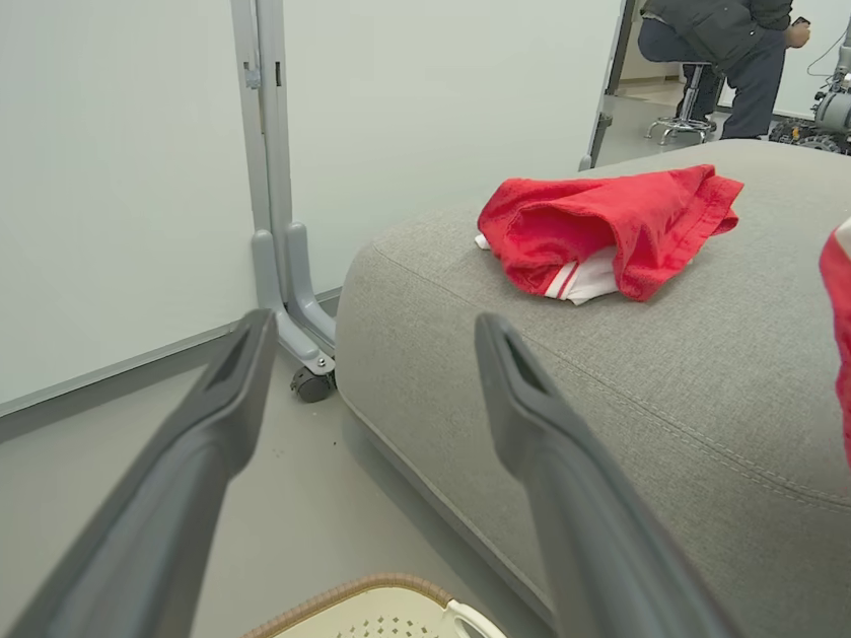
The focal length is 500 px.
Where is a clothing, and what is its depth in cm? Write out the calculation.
Location: (551, 223)
Opposite edges: (608, 179), (616, 287)
Apparent size = √((616 − 608)² + (287 − 179)²) = 108 px
True size ≈ 9.4 cm
Depth = focal length × true size / apparent size = 500 × 9.4 / 108 = 43.5 cm
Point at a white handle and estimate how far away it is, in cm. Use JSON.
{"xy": [462, 614], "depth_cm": 38.4}
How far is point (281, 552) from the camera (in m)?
0.601
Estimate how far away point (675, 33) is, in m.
2.266
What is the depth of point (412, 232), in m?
0.589
